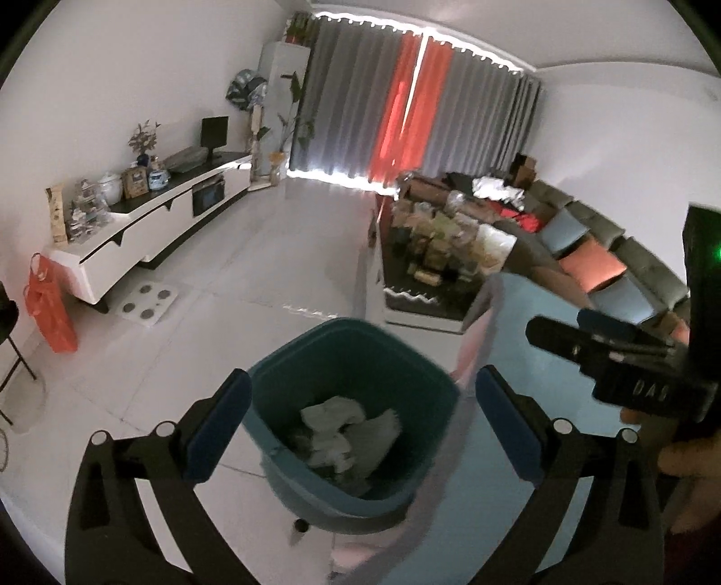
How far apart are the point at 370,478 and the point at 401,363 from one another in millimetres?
177

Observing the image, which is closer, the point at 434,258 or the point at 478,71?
the point at 434,258

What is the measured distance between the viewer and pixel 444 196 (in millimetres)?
2150

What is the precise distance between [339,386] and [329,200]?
267.3cm

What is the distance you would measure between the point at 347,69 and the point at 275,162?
5.038 feet

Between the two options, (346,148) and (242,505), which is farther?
(346,148)

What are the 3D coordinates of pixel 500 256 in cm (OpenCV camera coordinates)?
(57.9, -15.0, 107.5)

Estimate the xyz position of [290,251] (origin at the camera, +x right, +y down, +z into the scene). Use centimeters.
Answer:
(-49.4, -27.3, 180.4)

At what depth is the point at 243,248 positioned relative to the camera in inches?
67.49

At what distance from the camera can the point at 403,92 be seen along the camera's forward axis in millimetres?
2795

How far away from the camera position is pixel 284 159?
9.591 feet

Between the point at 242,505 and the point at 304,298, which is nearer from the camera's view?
the point at 242,505

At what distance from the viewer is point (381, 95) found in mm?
2838

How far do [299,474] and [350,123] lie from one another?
3689 millimetres

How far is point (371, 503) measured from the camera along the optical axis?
0.552ft

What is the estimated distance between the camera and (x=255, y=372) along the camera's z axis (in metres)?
0.242

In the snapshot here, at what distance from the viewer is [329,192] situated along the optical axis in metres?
3.045

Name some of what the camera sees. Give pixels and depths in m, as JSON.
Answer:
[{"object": "bin", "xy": [356, 405], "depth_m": 0.391}]
